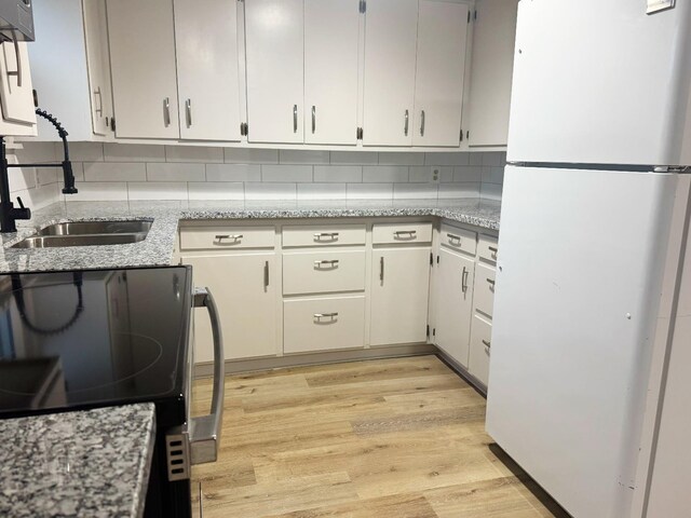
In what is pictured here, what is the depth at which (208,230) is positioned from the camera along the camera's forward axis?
261 cm

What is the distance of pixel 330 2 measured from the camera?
2783 millimetres

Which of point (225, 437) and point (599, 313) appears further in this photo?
point (225, 437)

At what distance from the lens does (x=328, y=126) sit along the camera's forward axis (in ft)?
9.61

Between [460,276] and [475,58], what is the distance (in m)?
1.39

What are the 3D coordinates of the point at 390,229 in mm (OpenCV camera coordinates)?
(258, -171, 2877)

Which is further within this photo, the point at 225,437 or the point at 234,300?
the point at 234,300

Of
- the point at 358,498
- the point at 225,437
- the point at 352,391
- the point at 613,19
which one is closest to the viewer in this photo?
the point at 613,19

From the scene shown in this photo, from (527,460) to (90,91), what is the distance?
8.02 feet

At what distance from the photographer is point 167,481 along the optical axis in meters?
0.64

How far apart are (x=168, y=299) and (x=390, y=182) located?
2500 millimetres

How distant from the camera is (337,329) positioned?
9.61 feet

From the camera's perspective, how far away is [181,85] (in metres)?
2.69

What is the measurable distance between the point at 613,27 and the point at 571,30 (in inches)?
6.7

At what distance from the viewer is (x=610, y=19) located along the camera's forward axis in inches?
53.4

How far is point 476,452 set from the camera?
2.11 m

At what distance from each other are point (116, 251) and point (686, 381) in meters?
1.66

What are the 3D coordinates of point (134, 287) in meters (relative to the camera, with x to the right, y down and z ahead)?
(-0.48, 0.07, 1.14)

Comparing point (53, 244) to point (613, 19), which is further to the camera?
point (53, 244)

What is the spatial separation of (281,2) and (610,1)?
186 centimetres

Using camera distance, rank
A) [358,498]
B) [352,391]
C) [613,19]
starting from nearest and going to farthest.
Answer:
[613,19] < [358,498] < [352,391]

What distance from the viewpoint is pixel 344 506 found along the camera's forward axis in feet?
5.81

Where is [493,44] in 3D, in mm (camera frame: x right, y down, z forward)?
(855, -1235, 2877)
